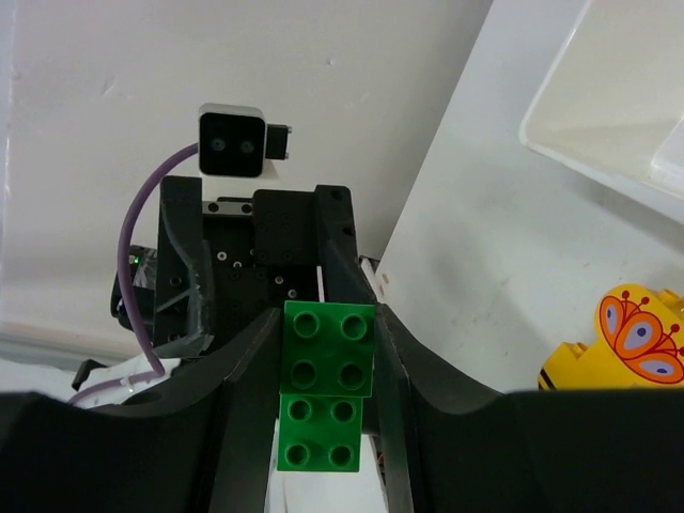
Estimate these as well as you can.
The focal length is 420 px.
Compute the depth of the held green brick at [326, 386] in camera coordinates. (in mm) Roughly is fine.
144
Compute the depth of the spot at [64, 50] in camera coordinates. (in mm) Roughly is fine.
531
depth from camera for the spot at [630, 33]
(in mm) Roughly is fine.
230
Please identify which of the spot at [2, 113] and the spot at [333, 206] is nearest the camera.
spot at [333, 206]
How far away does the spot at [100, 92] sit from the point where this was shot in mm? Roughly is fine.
558
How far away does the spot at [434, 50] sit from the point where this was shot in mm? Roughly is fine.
605
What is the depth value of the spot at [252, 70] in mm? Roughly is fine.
579
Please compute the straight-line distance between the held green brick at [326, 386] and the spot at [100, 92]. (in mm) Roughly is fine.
587
